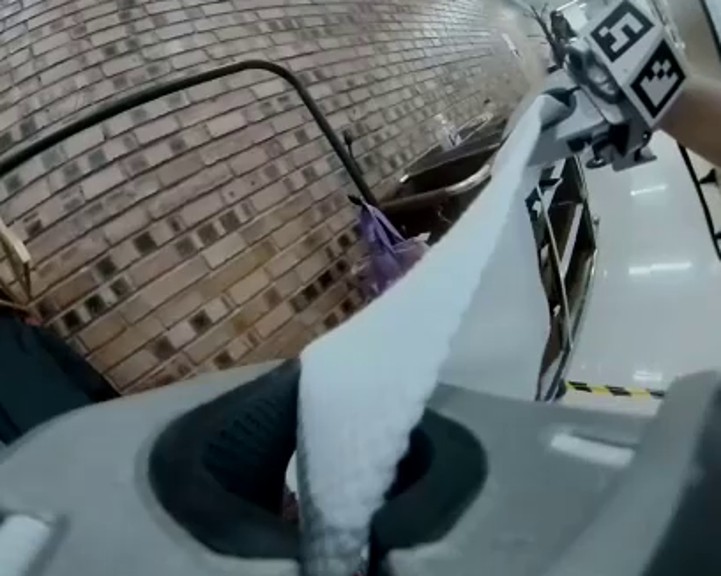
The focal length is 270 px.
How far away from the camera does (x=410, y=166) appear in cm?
102.7

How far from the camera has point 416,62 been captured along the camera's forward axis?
3.491 feet

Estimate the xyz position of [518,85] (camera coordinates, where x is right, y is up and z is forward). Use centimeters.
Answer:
(168.6, 190.2, 205.9)

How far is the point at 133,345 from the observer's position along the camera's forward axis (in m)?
0.506

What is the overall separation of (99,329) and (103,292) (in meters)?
0.091

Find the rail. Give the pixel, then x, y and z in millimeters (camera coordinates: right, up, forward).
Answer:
(166,89), at (-356, 365, 326)

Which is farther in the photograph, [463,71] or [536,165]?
[463,71]

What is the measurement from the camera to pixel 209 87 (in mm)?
531

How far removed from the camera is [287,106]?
68.5 cm

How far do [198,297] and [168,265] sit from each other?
0.362 feet

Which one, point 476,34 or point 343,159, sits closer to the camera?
point 343,159

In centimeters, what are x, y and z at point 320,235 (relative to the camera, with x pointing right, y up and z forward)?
(-12.0, 15.9, 79.9)

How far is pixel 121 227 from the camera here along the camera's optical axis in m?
0.459

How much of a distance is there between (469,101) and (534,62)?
277.8cm

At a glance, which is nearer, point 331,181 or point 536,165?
point 536,165

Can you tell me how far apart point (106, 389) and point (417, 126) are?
1415mm

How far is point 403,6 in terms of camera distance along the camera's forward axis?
3.343ft

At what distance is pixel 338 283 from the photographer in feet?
2.800
